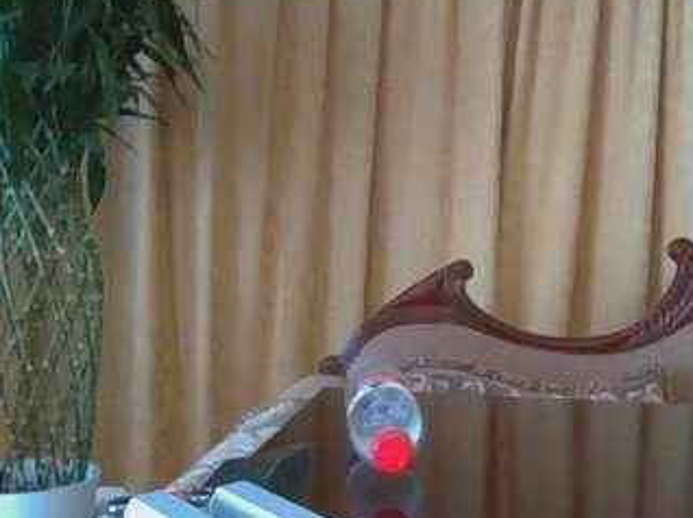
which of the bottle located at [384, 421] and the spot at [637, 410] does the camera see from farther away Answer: The spot at [637, 410] sits farther back.
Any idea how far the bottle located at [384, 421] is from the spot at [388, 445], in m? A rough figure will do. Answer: Looks like 0.04 m.
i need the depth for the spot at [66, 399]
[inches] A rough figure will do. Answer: Roughly 89 in.
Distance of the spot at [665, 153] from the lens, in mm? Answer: 2534 mm from the camera.
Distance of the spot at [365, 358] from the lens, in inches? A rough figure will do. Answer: Roughly 83 in from the viewpoint.
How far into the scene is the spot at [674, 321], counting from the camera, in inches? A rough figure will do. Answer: 81 in.
